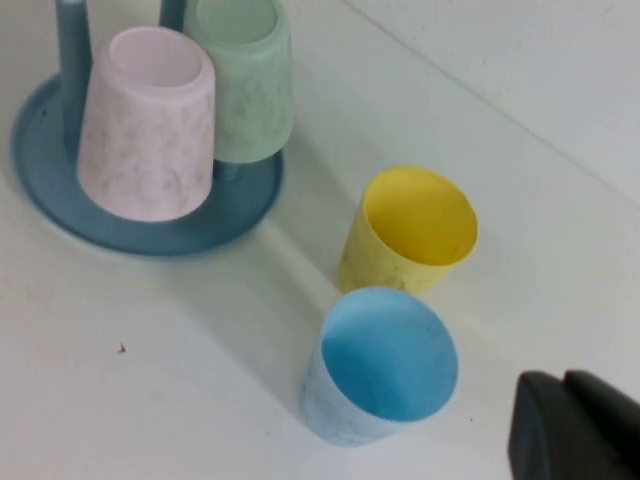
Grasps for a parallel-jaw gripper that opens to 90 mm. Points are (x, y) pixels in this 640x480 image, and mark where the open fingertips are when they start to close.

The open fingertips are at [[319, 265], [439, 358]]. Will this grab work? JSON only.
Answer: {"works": false, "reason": "finger_hits_object"}

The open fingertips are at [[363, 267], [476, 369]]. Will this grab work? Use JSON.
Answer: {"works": false, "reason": "slips"}

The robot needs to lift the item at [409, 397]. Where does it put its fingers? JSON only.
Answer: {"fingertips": [[316, 311], [437, 430]]}

